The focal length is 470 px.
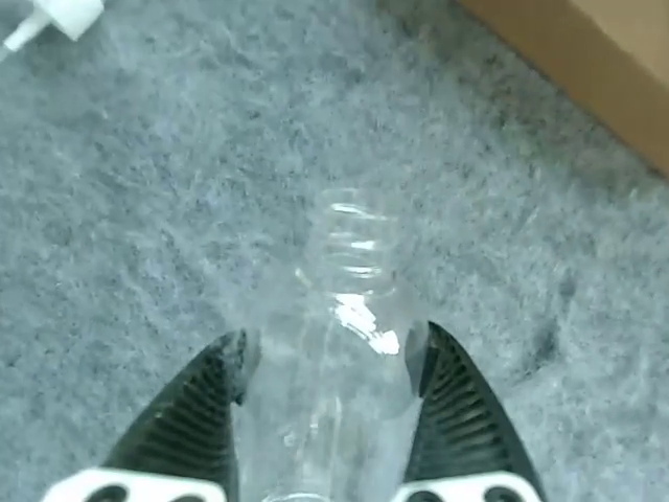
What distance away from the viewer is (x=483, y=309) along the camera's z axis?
179 mm

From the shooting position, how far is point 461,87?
18.2 centimetres

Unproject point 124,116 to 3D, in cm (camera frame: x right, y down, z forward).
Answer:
(-8.2, -5.0, 17.6)

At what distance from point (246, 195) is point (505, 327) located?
110mm

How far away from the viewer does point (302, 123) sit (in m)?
0.179

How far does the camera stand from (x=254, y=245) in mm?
176

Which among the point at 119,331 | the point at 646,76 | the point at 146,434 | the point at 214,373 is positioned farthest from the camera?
the point at 119,331

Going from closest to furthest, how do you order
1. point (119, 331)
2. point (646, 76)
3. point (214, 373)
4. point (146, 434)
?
point (146, 434)
point (214, 373)
point (646, 76)
point (119, 331)

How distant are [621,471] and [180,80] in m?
0.222

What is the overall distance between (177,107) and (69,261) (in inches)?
2.72

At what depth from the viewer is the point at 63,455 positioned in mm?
168

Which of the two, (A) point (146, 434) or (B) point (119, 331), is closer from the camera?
(A) point (146, 434)

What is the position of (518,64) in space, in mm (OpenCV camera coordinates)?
(66, -72, 183)

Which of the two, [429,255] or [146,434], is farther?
[429,255]

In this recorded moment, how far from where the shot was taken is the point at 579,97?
0.584 feet

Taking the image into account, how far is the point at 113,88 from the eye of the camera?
0.579ft

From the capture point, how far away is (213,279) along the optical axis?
0.571ft

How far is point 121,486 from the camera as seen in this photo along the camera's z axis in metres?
0.071

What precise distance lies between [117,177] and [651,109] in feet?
0.617

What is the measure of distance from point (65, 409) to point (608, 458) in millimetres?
200

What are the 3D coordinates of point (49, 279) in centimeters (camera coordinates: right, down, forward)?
(-10.8, 1.0, 17.2)
